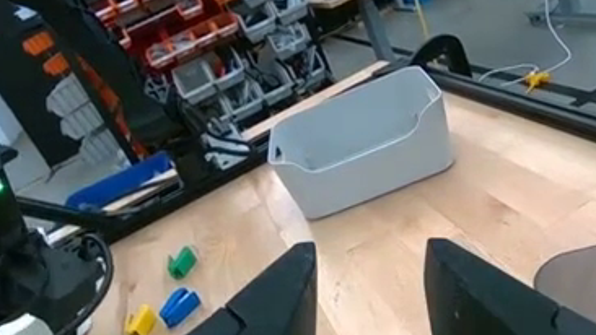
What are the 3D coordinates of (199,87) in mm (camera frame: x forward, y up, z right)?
(2381, 359, -437)

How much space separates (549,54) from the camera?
2.751 meters

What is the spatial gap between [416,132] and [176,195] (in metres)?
0.384

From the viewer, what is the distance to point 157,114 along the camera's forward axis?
0.700 meters

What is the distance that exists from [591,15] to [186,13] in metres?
2.179

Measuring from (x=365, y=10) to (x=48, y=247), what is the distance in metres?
2.386

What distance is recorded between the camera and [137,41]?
7.732ft

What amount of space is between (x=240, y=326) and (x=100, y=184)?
2.792m

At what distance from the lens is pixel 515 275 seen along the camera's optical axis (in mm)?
387

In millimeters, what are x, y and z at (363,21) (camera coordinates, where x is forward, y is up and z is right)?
(2663, 736, 336)

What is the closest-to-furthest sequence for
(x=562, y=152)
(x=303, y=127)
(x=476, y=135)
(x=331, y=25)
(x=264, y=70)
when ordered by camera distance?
(x=562, y=152) → (x=476, y=135) → (x=303, y=127) → (x=264, y=70) → (x=331, y=25)

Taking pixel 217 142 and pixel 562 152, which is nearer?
pixel 562 152

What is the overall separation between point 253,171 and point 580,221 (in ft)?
1.542

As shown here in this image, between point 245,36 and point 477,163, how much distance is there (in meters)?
1.951

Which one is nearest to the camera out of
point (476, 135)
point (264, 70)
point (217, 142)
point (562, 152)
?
point (562, 152)

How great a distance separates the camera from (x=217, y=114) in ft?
7.839

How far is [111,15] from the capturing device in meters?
2.248

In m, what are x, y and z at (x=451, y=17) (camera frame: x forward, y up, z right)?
(4.029, 1.160, 1.189)

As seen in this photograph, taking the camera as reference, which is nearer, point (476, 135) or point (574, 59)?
point (476, 135)

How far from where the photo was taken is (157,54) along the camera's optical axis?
2.331 meters

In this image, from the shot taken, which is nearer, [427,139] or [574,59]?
[427,139]

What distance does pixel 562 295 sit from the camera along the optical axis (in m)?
0.271

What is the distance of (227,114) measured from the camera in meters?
2.368
